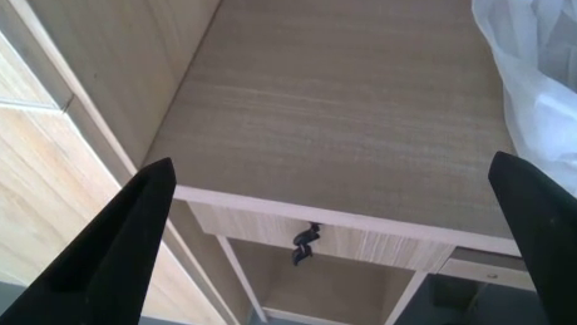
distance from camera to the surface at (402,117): 0.417 m
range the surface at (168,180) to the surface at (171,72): 0.336 m
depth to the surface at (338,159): 0.393 m
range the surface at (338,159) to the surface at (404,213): 0.080 m
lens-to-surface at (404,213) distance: 0.359 m
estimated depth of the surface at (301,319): 0.924 m
